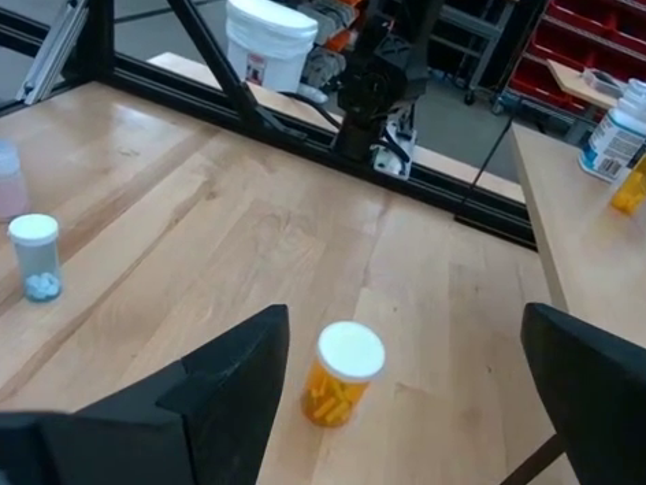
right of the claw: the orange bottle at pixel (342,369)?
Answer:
No
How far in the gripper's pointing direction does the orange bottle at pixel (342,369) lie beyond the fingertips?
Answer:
13.3 cm
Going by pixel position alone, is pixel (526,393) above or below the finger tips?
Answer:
Below
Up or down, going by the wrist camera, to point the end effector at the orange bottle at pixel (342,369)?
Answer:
Down
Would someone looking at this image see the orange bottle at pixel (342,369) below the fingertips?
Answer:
Yes
